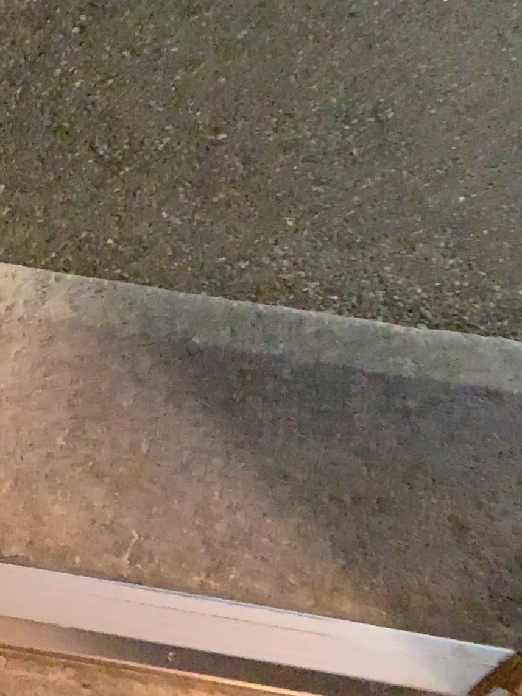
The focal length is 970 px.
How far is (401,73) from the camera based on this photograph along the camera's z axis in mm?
1984

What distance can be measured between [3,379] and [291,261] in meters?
0.54

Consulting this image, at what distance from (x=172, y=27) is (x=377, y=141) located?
20.8 inches

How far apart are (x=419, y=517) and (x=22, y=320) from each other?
0.66 meters

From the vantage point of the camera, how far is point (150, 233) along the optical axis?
1.75 meters

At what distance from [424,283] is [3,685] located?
0.93 m

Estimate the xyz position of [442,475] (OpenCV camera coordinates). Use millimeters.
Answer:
(251, 176, 1342)

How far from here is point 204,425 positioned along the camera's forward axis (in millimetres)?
1390

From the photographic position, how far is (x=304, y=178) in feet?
5.96

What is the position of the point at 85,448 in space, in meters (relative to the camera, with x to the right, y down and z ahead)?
(-0.24, 0.14, 1.37)

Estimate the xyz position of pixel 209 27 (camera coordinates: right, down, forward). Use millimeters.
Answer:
(-110, -680, 2048)

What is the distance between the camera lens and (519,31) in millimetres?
2072

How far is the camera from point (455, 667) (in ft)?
3.89

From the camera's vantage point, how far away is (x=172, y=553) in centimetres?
128

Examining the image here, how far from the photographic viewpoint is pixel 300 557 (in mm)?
1275

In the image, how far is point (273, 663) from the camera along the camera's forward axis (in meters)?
1.18
